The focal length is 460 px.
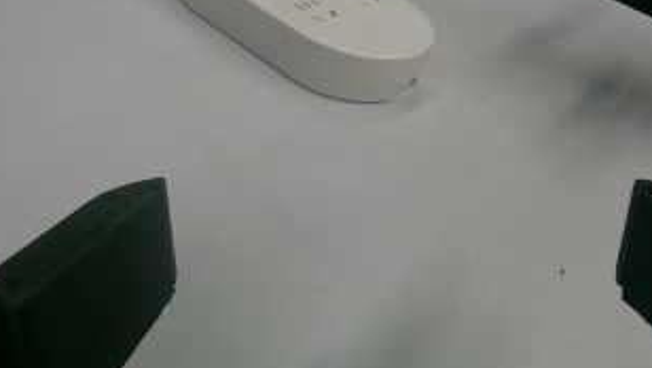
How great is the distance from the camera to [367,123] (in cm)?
24.3

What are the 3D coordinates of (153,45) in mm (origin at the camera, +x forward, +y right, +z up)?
(250, -93, 75)

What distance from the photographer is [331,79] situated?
9.45 inches

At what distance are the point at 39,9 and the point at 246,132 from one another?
0.141 metres

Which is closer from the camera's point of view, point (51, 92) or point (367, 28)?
point (51, 92)

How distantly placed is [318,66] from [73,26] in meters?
0.133

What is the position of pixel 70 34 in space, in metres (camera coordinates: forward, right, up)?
(0.242, -0.133, 0.078)

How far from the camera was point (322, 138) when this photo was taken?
0.747 ft

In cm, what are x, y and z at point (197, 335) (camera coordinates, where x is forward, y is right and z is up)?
(15.2, -4.1, -4.8)

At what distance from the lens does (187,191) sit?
18.9 cm

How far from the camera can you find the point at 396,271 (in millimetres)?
184

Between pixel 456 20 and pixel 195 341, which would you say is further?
pixel 456 20

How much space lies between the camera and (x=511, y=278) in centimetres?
19.3

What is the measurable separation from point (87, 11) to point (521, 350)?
0.275 meters

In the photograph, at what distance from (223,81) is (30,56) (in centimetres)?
9.0

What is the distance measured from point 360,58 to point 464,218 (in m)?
0.095

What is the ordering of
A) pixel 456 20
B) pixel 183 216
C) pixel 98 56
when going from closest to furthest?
pixel 183 216 → pixel 98 56 → pixel 456 20

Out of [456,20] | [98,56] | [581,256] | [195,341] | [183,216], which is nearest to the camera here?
[195,341]

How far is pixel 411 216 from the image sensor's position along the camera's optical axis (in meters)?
0.205

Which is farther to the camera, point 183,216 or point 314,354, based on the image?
point 183,216

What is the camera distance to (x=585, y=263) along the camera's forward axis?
0.679ft

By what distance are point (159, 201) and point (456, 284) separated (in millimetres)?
137

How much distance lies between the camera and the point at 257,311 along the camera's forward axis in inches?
6.32
